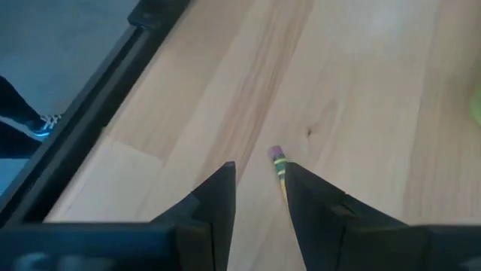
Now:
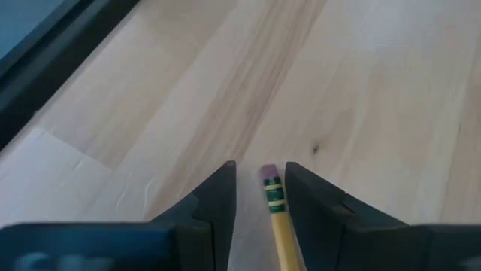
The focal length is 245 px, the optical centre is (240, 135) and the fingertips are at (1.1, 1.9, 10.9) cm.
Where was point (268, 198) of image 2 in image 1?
[277, 170]
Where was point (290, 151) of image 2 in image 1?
[290, 135]
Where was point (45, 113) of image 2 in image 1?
[112, 127]
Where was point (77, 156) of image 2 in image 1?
[138, 156]
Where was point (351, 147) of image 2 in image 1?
[336, 130]
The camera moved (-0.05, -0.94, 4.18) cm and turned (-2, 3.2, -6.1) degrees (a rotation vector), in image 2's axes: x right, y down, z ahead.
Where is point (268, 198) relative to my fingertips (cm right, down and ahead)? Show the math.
In image 1: (277, 170)
Lens distortion: small
Corrected for the turn = (277, 170) rotated by (2, -3.2, 6.1) degrees = (260, 164)
Disparity in y = 164 - 198 = -34 px
Pixels from centre = 164 - 135 = 29 px
Depth = (focal length * move down - pixels from centre * move ahead) / disparity = (245 * (-0.94) - 29 * 4.18) / (-34) = (-230.3 - 121.22) / (-34) = -351.52 / (-34) = 10.3 cm
Right of the camera = (x - centre x) * depth / focal length = (268 - 240) * 10.3 / 245 = 1.2 cm
Down from the camera = (y - centre y) * depth / focal length = (198 - 135) * 10.3 / 245 = 2.6 cm
From the fingertips = (right, down, depth) - fingertips = (1.2, 2.6, 10.3) - (1.1, 1.9, 10.9) = (0.1, 0.7, -0.6) cm
Would closing now pinch that exact spot? yes
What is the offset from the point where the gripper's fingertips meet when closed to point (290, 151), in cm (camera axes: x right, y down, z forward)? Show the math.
In image 1: (290, 135)
Lens distortion: small
Corrected for the turn = (290, 135) rotated by (2, -3.2, 6.1) degrees = (276, 131)
Disparity in y = 131 - 151 = -20 px
Pixels from centre = 131 - 135 = -4 px
Depth = (focal length * move down - pixels from centre * move ahead) / disparity = (245 * (-0.94) - (-4) * 4.18) / (-20) = (-230.3 - (-16.72)) / (-20) = -213.58 / (-20) = 10.7 cm
Right of the camera = (x - centre x) * depth / focal length = (290 - 240) * 10.7 / 245 = 2.2 cm
Down from the camera = (y - centre y) * depth / focal length = (151 - 135) * 10.7 / 245 = 0.7 cm
From the fingertips = (right, down, depth) - fingertips = (2.2, 0.7, 10.7) - (1.1, 1.9, 10.9) = (1.1, -1.2, -0.2) cm
Would closing now pinch that exact spot? maybe
